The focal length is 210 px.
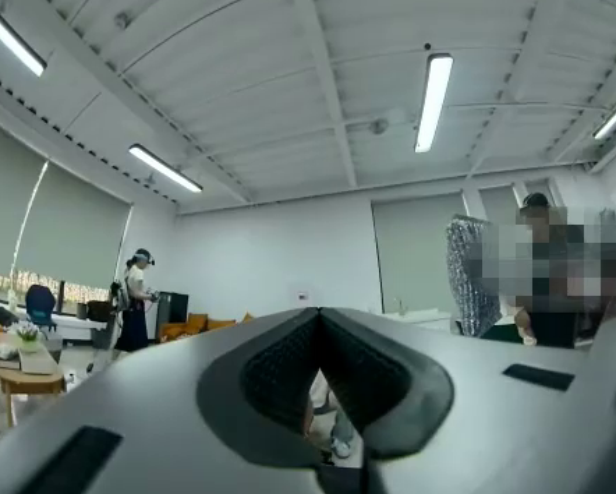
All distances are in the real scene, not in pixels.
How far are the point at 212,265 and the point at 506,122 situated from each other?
506.7 cm

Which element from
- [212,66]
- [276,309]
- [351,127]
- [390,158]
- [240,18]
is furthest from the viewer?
[276,309]

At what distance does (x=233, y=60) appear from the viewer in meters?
1.256

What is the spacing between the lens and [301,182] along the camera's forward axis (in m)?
3.327

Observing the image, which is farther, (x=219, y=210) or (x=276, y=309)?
(x=219, y=210)

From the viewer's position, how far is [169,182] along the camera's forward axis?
3.271 m

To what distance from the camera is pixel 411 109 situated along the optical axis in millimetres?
1742

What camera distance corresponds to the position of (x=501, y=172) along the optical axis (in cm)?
265.3

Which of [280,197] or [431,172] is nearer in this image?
[431,172]

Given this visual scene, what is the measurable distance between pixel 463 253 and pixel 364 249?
3042mm

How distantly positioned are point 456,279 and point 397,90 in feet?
6.955

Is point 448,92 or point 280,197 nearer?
point 448,92

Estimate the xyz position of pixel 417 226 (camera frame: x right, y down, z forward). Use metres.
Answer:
(1.710, -0.272, 3.038)

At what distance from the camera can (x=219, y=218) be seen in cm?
395.1

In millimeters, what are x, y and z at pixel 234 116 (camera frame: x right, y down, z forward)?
(-801, -1343, 1888)

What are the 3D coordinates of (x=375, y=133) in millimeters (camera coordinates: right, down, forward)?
(620, -1028, 1672)

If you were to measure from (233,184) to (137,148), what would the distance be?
1.551m

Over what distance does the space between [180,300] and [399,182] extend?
4261 millimetres

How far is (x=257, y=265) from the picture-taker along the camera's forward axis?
352.9 centimetres

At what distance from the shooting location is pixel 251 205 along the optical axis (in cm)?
381.1

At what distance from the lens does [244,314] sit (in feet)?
11.206

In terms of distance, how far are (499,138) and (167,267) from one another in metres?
6.232

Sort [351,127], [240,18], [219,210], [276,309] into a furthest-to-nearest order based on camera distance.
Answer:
[219,210]
[276,309]
[351,127]
[240,18]
